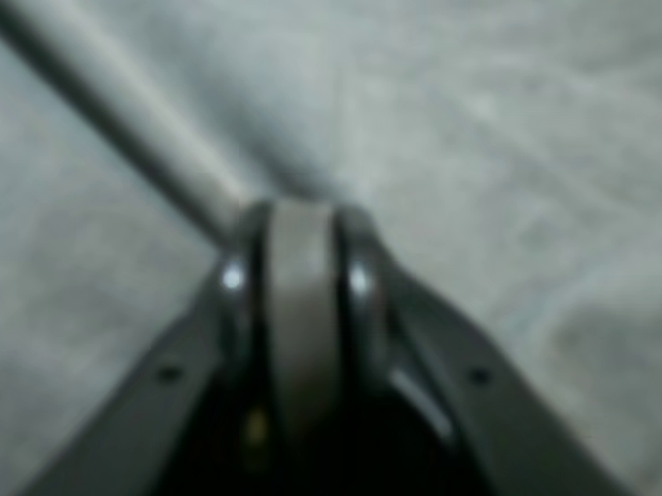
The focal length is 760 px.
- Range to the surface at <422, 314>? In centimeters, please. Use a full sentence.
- The distance from the camera to the surface at <422, 314> is 9.5 cm.
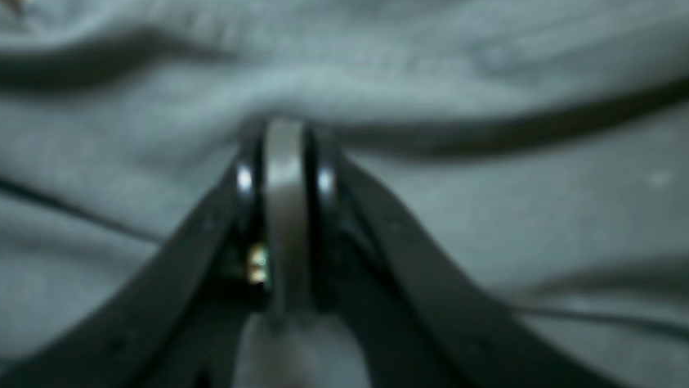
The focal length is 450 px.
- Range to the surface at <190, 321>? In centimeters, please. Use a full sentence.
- The distance from the camera to the surface at <190, 321> is 6.4 cm.
